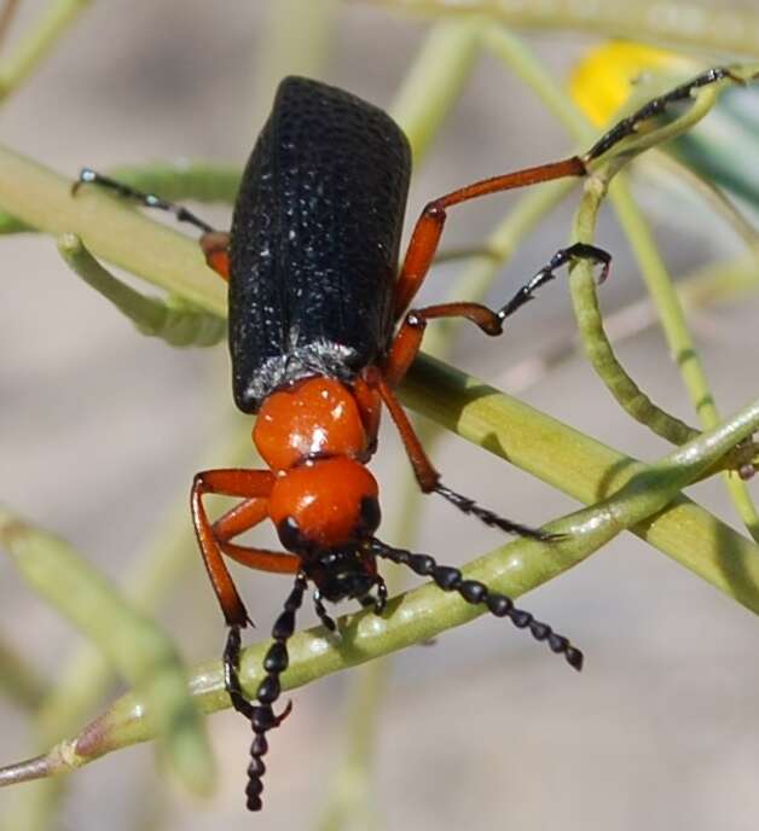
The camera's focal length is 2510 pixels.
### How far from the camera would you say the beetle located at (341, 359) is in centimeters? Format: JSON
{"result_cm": 12}

